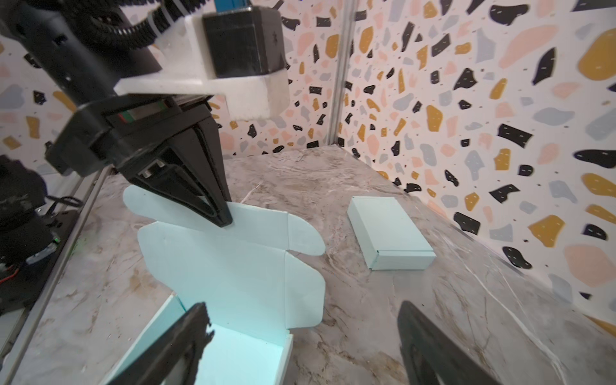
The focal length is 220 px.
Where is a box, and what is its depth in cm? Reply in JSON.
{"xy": [394, 245], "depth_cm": 36.6}
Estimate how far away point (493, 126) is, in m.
0.43
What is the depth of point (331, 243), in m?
0.42
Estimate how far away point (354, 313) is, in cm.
31.2
